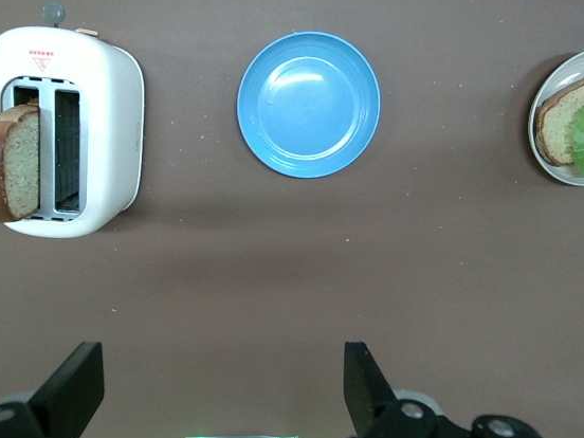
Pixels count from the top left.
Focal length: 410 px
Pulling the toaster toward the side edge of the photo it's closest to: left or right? left
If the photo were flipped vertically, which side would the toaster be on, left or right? left
